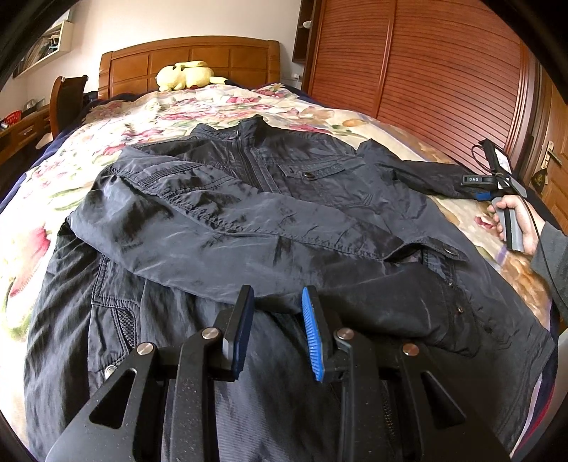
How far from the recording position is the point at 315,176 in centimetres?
32.7

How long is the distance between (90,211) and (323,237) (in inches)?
9.84

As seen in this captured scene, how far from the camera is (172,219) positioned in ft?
0.647

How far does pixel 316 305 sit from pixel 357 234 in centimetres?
13.1

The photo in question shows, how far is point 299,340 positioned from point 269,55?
1.942m

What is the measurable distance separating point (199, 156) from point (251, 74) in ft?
5.077

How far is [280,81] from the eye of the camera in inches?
60.63

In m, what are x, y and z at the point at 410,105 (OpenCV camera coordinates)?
(0.579, -0.592, 0.695)

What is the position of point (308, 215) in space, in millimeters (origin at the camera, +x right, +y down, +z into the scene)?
(30, -25, 221)

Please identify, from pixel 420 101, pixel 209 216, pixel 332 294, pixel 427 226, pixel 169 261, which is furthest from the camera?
pixel 420 101

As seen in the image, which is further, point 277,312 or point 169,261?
point 169,261

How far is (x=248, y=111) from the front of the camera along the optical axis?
73.3cm

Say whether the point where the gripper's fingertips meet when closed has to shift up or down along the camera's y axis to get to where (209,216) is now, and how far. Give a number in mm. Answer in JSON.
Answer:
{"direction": "up", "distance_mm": 58}

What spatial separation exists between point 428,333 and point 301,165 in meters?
0.305

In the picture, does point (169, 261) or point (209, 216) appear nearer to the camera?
point (169, 261)

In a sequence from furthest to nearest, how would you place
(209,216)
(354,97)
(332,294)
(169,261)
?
(354,97)
(209,216)
(169,261)
(332,294)

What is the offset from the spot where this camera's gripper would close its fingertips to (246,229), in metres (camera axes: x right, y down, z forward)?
(-0.028, -0.044, 0.063)

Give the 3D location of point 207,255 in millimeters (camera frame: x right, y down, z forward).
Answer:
(-55, 12, 165)

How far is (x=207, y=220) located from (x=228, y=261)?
58mm

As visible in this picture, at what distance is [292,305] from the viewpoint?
0.130 meters

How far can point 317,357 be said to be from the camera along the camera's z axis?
0.232 ft

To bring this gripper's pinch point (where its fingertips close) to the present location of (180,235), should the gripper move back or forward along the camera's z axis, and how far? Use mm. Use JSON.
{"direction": "forward", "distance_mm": 51}

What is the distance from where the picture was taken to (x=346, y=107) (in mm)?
1063

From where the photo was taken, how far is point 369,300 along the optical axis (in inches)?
5.08

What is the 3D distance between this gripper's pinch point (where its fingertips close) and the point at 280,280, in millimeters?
20

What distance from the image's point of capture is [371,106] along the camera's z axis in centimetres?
90.4
